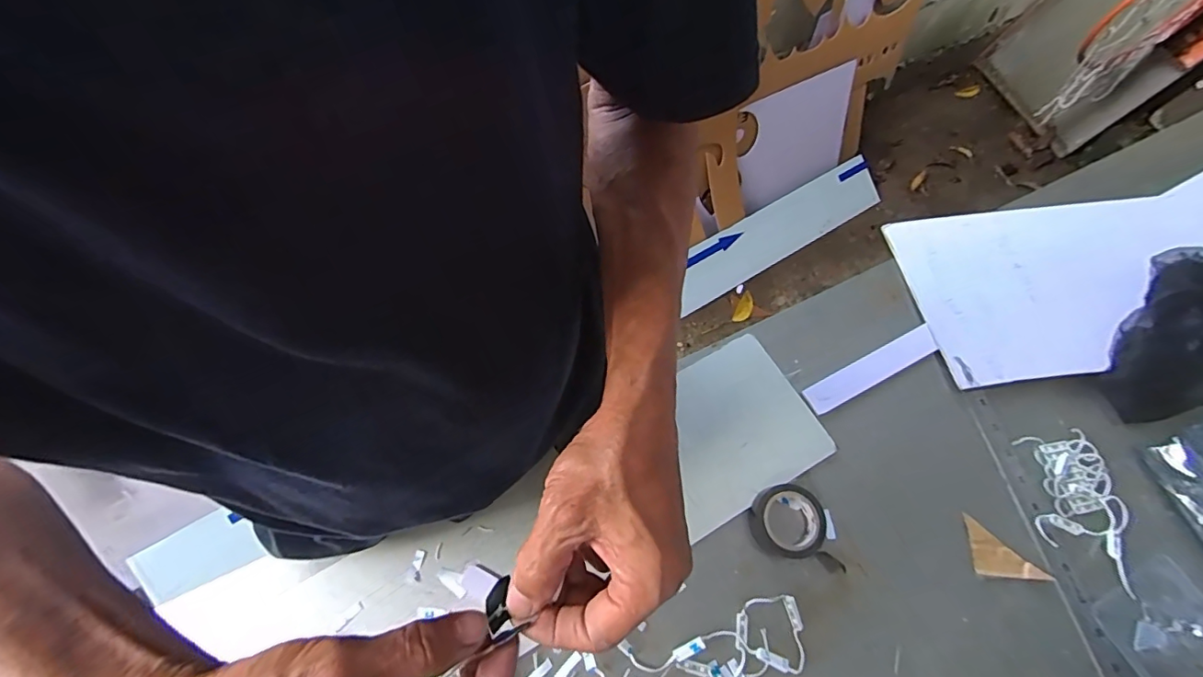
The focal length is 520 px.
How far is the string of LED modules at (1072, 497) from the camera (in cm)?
46.2
